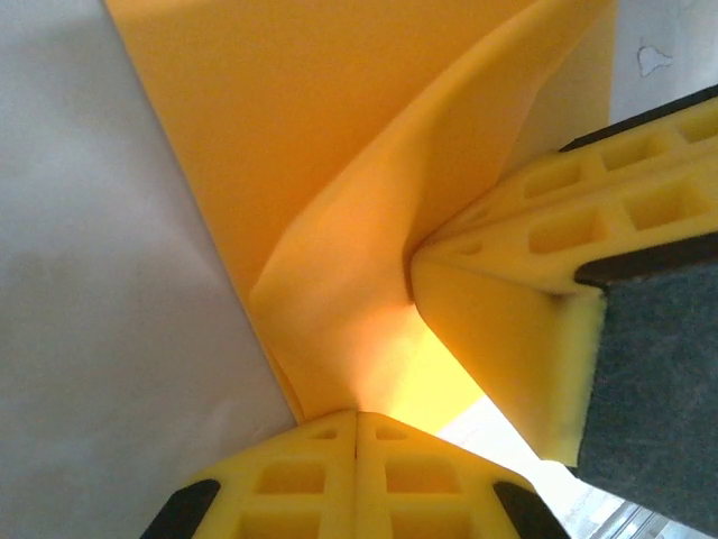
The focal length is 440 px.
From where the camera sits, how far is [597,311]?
50 millimetres

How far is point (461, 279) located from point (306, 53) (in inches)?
1.60

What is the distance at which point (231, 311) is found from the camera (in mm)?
70

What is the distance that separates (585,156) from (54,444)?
0.318 ft

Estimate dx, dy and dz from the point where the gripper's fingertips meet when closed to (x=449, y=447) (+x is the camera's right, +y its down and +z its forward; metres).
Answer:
(0.016, -0.005, -0.020)

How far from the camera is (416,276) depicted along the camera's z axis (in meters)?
0.083

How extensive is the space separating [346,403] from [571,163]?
63 millimetres

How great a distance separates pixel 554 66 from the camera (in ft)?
0.296

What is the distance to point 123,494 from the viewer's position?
0.230ft

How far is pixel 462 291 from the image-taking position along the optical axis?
0.071m

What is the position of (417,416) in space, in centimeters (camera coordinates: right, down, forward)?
(1.6, 3.4, 10.5)

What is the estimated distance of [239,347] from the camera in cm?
7.3

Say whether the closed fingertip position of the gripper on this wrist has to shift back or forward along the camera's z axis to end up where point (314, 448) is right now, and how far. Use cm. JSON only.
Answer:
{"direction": "back", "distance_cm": 1.9}

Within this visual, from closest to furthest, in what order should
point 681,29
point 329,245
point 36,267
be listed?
point 36,267
point 329,245
point 681,29

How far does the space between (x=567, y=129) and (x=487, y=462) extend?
0.074 m

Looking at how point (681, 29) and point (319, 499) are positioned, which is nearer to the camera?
point (319, 499)

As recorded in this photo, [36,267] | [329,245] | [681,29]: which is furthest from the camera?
[681,29]

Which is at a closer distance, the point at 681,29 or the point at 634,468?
the point at 634,468

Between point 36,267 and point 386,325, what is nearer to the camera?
point 36,267

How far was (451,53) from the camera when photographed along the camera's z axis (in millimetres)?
76

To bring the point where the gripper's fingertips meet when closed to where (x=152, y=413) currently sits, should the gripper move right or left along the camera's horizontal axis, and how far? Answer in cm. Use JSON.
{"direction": "left", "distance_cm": 3.2}

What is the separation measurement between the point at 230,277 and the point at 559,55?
0.079 metres

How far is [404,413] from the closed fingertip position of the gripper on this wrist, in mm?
14

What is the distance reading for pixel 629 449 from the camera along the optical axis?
6.0 centimetres

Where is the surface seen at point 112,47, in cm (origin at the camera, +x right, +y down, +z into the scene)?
(-2.8, -2.6, 5.0)

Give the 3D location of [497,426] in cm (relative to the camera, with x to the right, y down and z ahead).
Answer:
(4.2, 4.4, 12.7)
